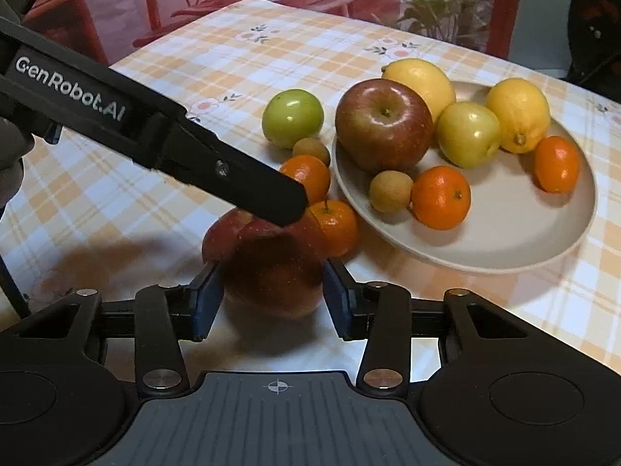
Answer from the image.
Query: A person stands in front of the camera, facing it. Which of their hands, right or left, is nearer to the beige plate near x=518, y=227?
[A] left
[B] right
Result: [A] left
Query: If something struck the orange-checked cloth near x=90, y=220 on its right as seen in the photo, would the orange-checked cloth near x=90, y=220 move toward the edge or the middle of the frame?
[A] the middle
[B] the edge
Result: [B] the edge
